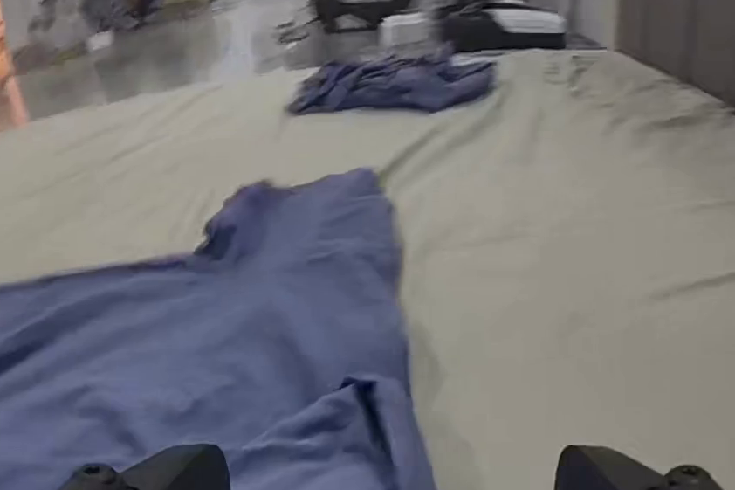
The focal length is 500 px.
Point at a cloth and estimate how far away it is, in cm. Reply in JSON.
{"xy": [387, 82], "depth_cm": 78.9}
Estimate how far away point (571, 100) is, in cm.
80.7
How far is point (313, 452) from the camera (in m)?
0.25
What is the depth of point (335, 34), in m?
3.91
